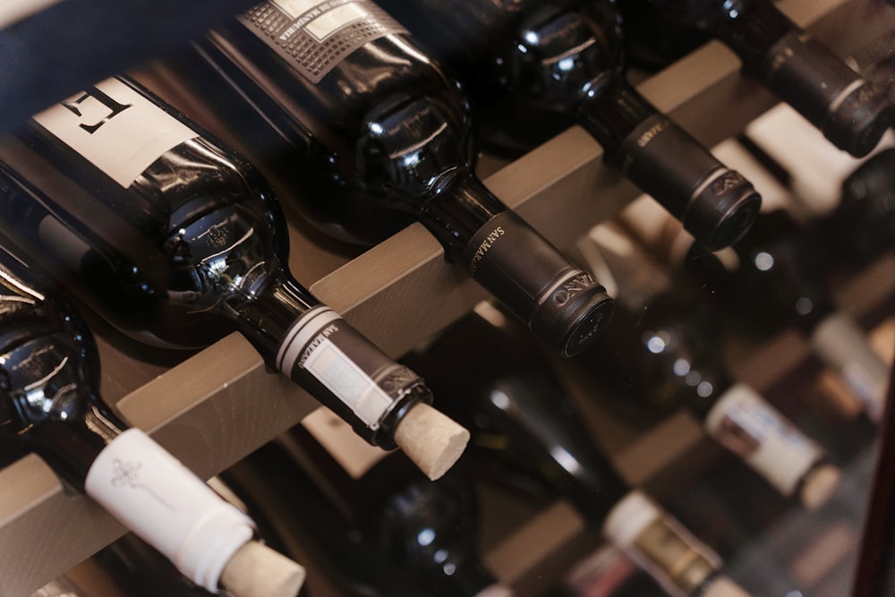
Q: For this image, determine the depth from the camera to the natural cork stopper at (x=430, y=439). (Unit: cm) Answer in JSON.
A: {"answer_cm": 51.6}
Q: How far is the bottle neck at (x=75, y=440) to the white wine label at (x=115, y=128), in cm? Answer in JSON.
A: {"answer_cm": 11.6}
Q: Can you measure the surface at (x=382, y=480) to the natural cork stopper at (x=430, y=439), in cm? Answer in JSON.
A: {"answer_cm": 18.4}
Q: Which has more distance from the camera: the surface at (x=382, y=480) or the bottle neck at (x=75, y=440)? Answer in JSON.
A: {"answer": "surface at (x=382, y=480)"}
